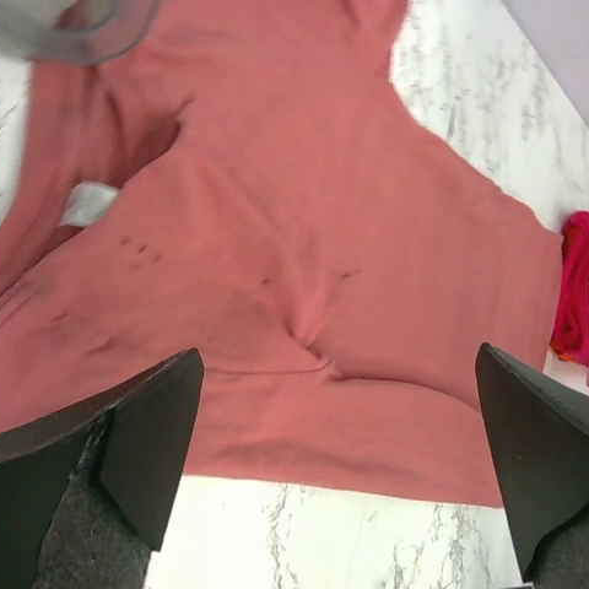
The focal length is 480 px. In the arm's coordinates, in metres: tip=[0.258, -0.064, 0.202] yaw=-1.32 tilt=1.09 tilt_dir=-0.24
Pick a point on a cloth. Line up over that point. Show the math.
Cloth: at (292, 232)
Spot straight below the gripper: (130, 331)
Error right in the picture ≈ 0.124 m
Error up in the picture ≈ 0.073 m
Picture right, in the arm's axes = (cos(yaw), sin(yaw)) = (cos(-1.32), sin(-1.32)) = (0.248, -0.969)
Picture up, in the arm's axes = (-sin(yaw), cos(yaw)) = (0.969, 0.248)
Move = error right × picture right + error up × picture up = 0.124 × (0.248, -0.969) + 0.073 × (0.969, 0.248) = (0.101, -0.102) m
Goal = tip + move = (0.258, -0.064) + (0.101, -0.102) = (0.359, -0.166) m
Length of the move = √(0.101² + (-0.102)²) = 0.144 m
Lined up already (within 0.02 m)? 0.144 ≥ 0.02, so no
